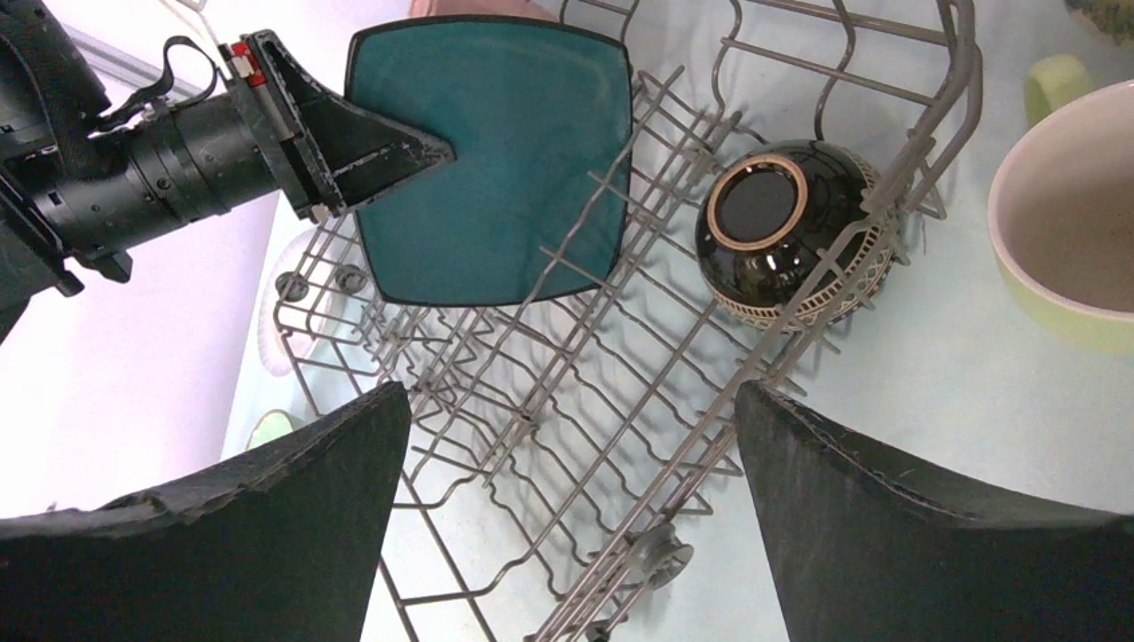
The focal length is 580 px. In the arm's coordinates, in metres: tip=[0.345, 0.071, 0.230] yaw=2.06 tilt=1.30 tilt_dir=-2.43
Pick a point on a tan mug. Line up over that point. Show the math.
Tan mug: pixel (1061, 199)
Spot straight below the gripper: (829, 458)
Gap right in the picture: about 0.120 m
Gap up in the picture: about 0.090 m
Picture right, in the arm's axes = (cos(yaw), sin(yaw)) = (cos(2.06), sin(2.06)) = (-0.470, 0.883)
Picture up, in the arm's axes = (-sin(yaw), cos(yaw)) = (-0.883, -0.470)
Move = gap right * picture right + gap up * picture up = 0.120 * (-0.470, 0.883) + 0.090 * (-0.883, -0.470) = (-0.136, 0.064) m
New position = tip + move = (0.345, 0.071) + (-0.136, 0.064) = (0.209, 0.135) m
Distance to move = sqrt((-0.136)^2 + 0.064^2) = 0.150 m
Lined up to begin with (within 0.02 m)? 0.150 >= 0.02, so no
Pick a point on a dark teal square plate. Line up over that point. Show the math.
Dark teal square plate: pixel (510, 86)
Spot straight below the gripper: (829, 458)
Gap right in the picture: about -0.112 m
Gap up in the picture: about 0.217 m
Picture right, in the arm's axes = (cos(yaw), sin(yaw)) = (cos(2.06), sin(2.06)) = (-0.470, 0.883)
Picture up, in the arm's axes = (-sin(yaw), cos(yaw)) = (-0.883, -0.470)
Move = gap right * picture right + gap up * picture up = -0.112 * (-0.470, 0.883) + 0.217 * (-0.883, -0.470) = (-0.139, -0.201) m
New position = tip + move = (0.345, 0.071) + (-0.139, -0.201) = (0.206, -0.130) m
Distance to move = sqrt((-0.139)^2 + (-0.201)^2) = 0.244 m
Lined up to begin with (within 0.02 m)? 0.244 >= 0.02, so no
